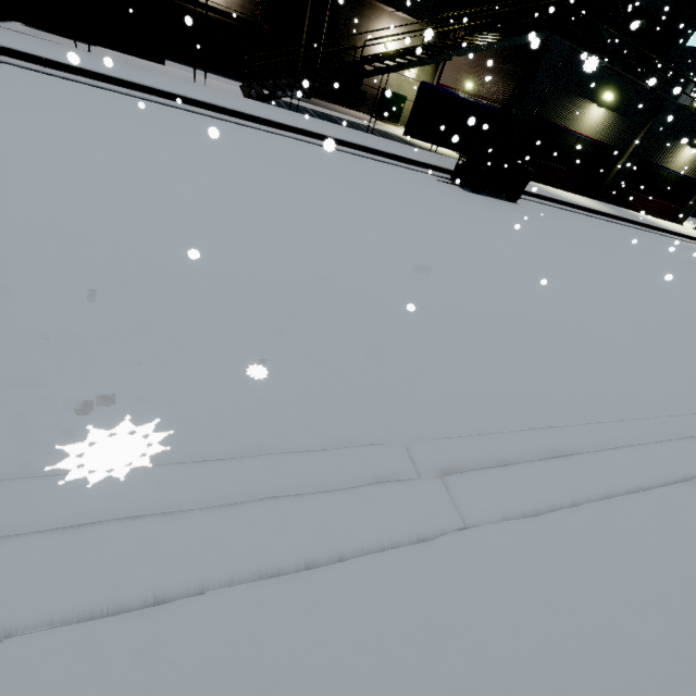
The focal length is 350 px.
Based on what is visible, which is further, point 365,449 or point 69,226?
point 69,226

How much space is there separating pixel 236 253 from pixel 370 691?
13.5 feet

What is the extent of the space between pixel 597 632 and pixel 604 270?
31.2 ft

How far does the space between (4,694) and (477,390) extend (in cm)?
354

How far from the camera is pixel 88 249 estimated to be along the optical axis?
355 centimetres

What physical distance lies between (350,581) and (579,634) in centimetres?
124

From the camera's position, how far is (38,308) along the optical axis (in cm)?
279

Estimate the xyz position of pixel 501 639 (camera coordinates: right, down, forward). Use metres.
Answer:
(0.75, 1.41, 1.69)

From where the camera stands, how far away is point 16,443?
1988 mm

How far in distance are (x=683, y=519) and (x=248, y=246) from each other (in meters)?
5.03

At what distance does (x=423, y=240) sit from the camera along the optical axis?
668 centimetres

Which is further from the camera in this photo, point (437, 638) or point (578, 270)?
point (578, 270)

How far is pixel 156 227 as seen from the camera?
4.23m

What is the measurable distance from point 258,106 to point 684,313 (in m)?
13.4

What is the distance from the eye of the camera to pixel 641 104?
50.6ft

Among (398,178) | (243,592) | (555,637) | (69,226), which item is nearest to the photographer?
(243,592)

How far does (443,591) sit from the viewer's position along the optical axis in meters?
1.78

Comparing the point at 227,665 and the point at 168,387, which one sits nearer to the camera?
the point at 227,665

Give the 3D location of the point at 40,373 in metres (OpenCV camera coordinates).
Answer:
(-2.08, 0.17, 2.36)

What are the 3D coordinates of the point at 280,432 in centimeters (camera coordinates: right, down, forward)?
(-50, 61, 254)

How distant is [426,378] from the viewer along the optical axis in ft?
11.4

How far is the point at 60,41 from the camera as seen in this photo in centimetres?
1102

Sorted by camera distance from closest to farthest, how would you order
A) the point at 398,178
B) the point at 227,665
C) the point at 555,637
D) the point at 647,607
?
the point at 227,665, the point at 555,637, the point at 647,607, the point at 398,178
